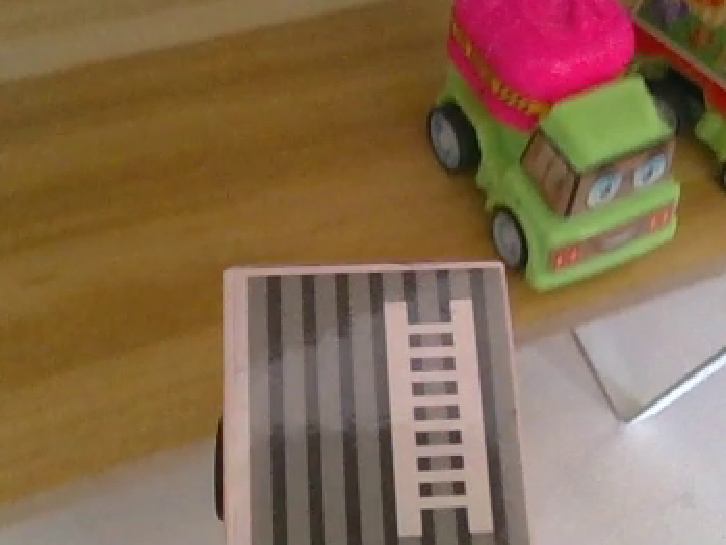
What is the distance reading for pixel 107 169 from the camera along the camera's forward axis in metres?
0.147

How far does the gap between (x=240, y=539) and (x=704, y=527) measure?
276 mm

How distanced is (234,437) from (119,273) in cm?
7.5

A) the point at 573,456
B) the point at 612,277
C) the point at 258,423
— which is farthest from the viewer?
the point at 573,456

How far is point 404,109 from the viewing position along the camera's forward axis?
0.533ft

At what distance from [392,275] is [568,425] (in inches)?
9.95

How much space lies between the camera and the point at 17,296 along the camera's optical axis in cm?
13.3

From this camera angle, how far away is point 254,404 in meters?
0.071

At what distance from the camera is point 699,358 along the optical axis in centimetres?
33.0

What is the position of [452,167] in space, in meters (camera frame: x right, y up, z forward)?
(0.017, 0.019, 0.153)

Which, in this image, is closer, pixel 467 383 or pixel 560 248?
pixel 467 383

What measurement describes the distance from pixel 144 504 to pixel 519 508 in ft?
0.755

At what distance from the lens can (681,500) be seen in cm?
30.1

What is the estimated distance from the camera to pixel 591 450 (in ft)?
1.004

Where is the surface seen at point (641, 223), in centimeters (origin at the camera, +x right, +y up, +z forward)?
(4.7, 0.8, 13.9)

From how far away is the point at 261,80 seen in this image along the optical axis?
161mm

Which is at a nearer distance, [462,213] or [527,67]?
[527,67]

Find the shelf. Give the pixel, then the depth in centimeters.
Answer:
[3,286], 13.4 centimeters
